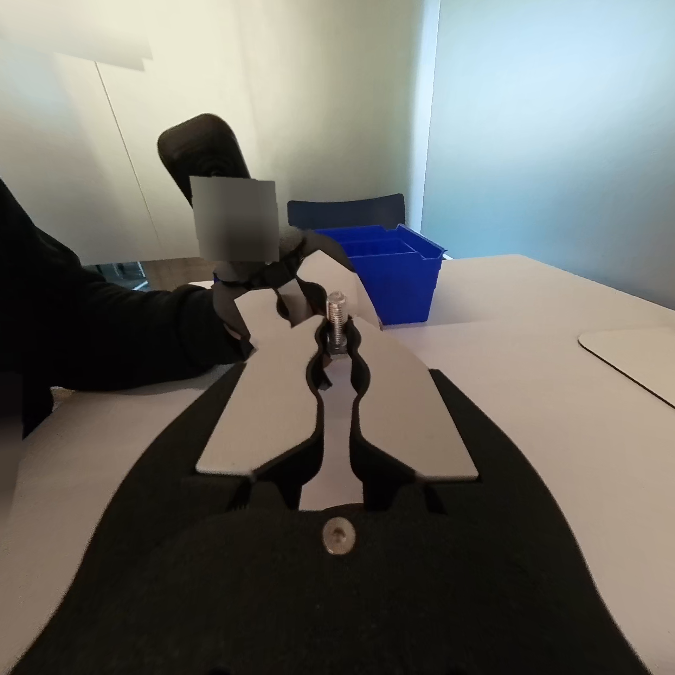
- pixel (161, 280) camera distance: 138.4 centimetres.
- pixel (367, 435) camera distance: 7.0 centimetres.
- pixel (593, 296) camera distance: 43.3 centimetres.
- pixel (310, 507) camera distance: 18.4 centimetres.
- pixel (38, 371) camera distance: 27.6 centimetres.
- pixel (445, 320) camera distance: 39.5 centimetres.
